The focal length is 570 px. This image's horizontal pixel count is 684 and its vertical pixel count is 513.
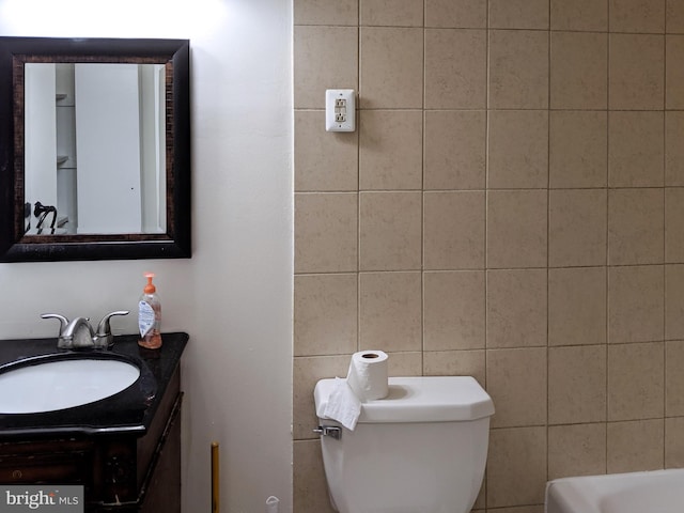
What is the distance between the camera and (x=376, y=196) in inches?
63.6

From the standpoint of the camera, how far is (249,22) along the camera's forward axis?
1.60 meters

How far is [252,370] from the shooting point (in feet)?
5.44

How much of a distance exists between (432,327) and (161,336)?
0.78 m

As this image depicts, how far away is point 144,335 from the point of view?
150 cm

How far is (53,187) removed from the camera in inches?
61.0

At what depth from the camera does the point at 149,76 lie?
1562 mm

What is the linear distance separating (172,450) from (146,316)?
0.36m

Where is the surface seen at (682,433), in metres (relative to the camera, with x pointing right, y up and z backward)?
(1.07, -0.56, -1.78)

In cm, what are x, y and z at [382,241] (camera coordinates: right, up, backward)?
(12, 4, -162)

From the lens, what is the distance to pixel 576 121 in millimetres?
1672

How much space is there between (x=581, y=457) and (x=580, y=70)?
117 centimetres

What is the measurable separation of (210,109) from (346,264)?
58cm

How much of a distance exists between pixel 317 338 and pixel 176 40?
3.02ft

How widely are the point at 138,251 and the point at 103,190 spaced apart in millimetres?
192

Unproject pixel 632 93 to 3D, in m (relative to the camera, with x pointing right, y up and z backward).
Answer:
(0.87, 0.49, -1.69)

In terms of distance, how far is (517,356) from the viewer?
1.69 m

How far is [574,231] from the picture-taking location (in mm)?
1688
